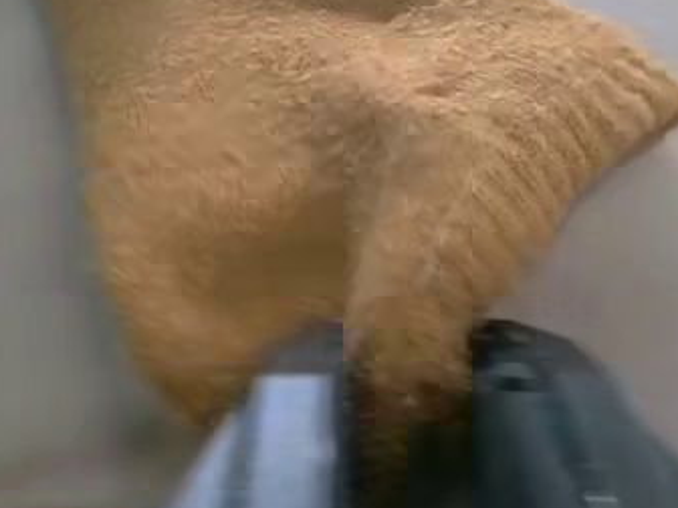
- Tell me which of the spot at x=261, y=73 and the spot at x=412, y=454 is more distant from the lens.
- The spot at x=261, y=73
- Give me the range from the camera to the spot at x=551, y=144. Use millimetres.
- ~96 mm
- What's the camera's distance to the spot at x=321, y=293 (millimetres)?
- ~98 mm
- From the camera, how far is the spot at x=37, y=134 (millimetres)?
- ~138 mm
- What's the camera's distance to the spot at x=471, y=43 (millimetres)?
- ~113 mm
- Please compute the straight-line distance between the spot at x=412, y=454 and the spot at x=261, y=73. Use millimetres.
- ~63 mm
